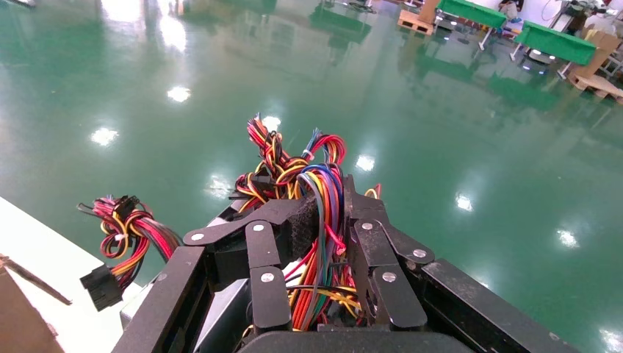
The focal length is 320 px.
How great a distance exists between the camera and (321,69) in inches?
116.32

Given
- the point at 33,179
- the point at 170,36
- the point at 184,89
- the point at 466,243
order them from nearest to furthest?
the point at 33,179 < the point at 466,243 < the point at 184,89 < the point at 170,36

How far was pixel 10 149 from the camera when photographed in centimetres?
150.8

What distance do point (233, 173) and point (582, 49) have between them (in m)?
4.858

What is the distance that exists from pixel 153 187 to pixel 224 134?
57.1 centimetres

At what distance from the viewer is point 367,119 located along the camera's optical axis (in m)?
2.498

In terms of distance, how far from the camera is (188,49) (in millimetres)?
2668

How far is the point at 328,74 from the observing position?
2.923 meters

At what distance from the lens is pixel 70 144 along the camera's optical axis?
1.616m

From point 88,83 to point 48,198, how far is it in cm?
99.5

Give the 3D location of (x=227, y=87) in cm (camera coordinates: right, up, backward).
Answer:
(-64.0, 68.7, -236.8)

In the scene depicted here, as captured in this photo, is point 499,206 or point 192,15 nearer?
point 499,206

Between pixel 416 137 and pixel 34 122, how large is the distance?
238.9 centimetres

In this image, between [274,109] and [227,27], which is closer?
[274,109]

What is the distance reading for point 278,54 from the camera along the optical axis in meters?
2.997

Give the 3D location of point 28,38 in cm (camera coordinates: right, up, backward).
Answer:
(-201.0, 99.5, -223.9)

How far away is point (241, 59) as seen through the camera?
9.042ft
